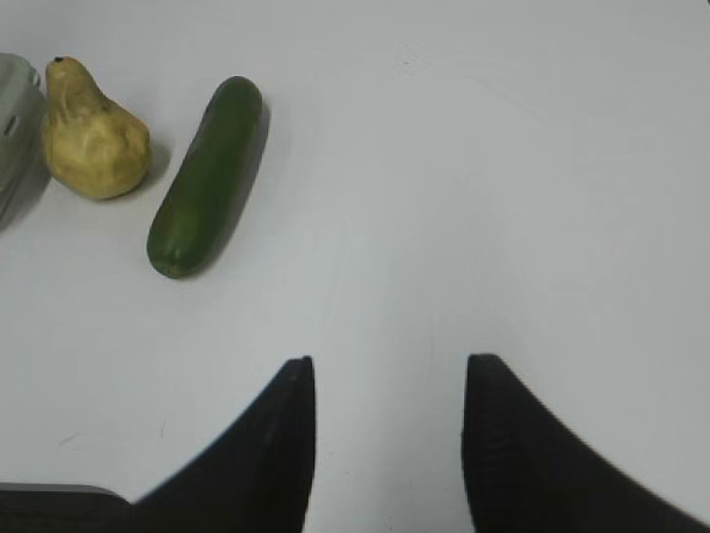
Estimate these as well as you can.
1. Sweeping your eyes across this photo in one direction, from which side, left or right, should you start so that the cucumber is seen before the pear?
Right
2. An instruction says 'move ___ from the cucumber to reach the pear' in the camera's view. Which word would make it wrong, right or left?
Right
